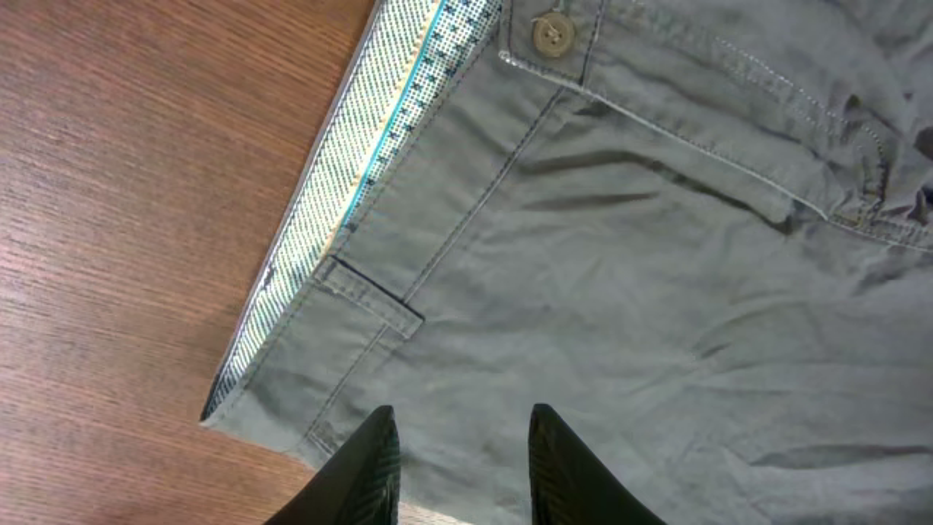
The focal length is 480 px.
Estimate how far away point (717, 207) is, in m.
0.220
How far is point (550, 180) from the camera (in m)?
0.200
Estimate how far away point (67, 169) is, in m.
0.163
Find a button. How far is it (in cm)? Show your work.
Position in the image: (551, 34)
Opposite edges: (532, 35), (575, 35)
Apparent span = 575 - 532 = 43 px
Real span ≈ 1.7 cm
Depth = focal length · real span / apparent span = 480 · 1.7 / 43 = 19.0 cm
